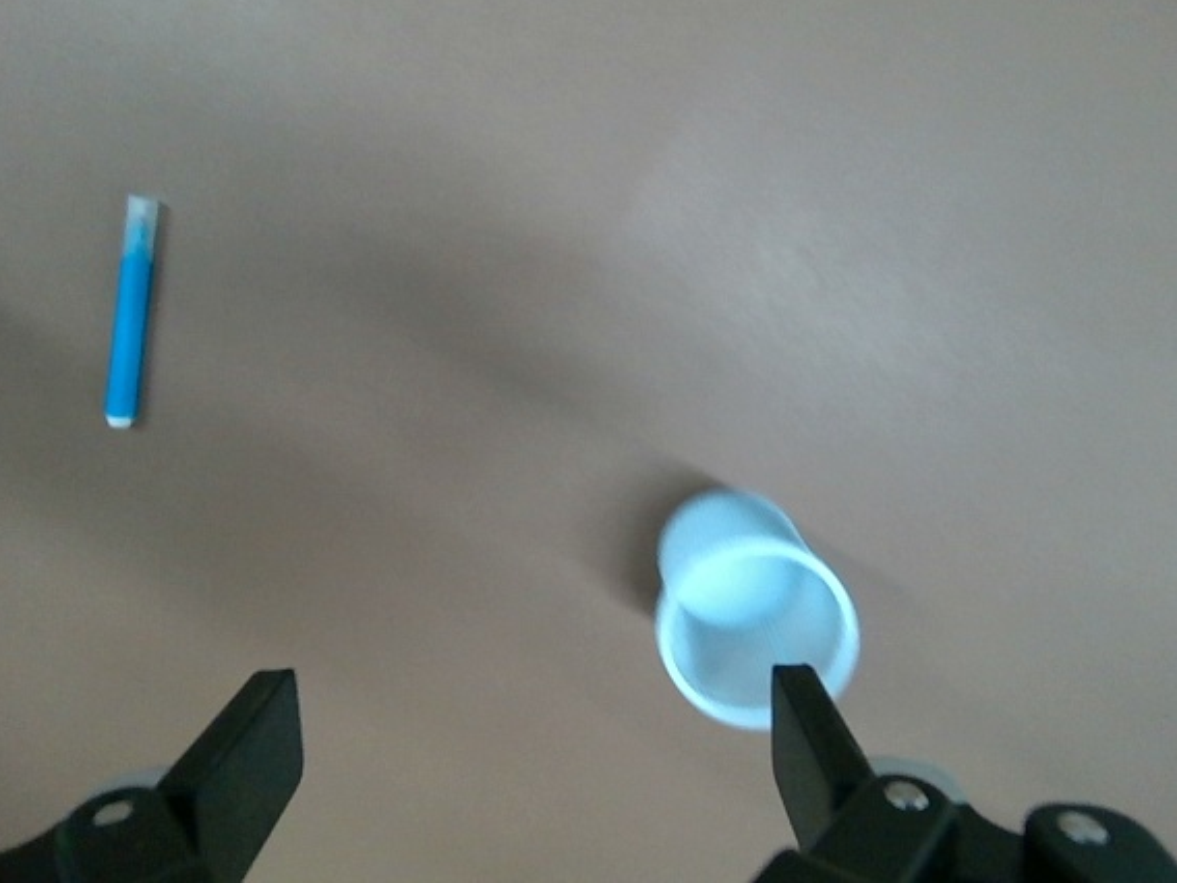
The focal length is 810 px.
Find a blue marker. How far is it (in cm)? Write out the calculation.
Pixel: (144, 210)
Opposite edges: (118, 428), (144, 197)
Apparent size = √((144 - 118)² + (428 - 197)²) = 232 px
Real size ≈ 13.3 cm
Distance = focal length · real size / apparent size = 810 · 13.3 / 232 = 46.4 cm
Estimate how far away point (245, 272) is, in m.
0.45
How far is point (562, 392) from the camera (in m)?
0.45
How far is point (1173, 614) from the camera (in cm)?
44.9
